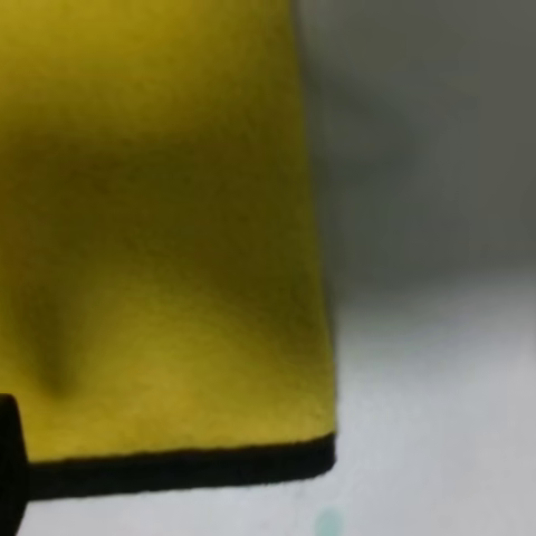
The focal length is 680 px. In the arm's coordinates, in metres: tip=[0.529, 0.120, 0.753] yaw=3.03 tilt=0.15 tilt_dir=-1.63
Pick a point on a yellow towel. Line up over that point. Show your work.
Yellow towel: at (113, 256)
Spot straight below the gripper: (288, 390)
Offset right in the image ≈ -0.035 m
Offset up in the image ≈ 0.030 m
Image right, in the arm's axes = (cos(yaw), sin(yaw)) = (cos(3.03), sin(3.03)) = (-0.994, 0.111)
Image up, in the arm's axes = (-sin(yaw), cos(yaw)) = (-0.111, -0.994)
Move = offset right × image right + offset up × image up = -0.035 × (-0.994, 0.111) + 0.030 × (-0.111, -0.994) = (0.031, -0.034) m
Goal = tip + move = (0.529, 0.120) + (0.031, -0.034) = (0.560, 0.086) m
Distance to move = √(0.031² + (-0.034)²) = 0.046 m
Lined up before the move (within 0.02 m)? 0.046 ≥ 0.02, so no
